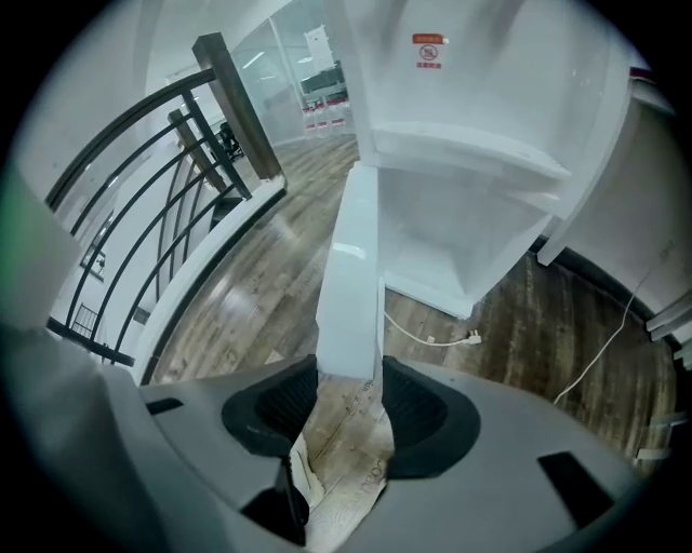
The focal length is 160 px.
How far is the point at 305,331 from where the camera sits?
0.522 meters

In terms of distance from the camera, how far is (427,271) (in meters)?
0.468

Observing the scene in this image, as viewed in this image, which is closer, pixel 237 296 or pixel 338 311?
pixel 338 311

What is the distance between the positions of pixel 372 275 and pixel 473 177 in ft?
0.522

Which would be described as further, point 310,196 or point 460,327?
point 310,196

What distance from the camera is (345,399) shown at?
0.388 meters

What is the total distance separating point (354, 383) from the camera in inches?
16.09

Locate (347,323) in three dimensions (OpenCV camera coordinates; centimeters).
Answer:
(-0.3, 3.2, 10.8)

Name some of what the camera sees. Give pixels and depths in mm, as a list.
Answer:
- white cabinet door (351, 270): 126 mm

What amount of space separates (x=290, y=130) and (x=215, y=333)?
3.635 metres

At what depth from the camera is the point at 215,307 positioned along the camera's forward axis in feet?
2.209

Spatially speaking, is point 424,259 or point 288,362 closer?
point 288,362

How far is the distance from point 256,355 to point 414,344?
0.534 meters

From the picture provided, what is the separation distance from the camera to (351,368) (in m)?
0.095

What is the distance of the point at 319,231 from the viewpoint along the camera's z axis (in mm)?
789

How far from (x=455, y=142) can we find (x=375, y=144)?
0.106 meters

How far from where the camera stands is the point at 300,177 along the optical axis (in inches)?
50.75

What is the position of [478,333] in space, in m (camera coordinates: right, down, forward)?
(0.380, 0.172, 0.402)
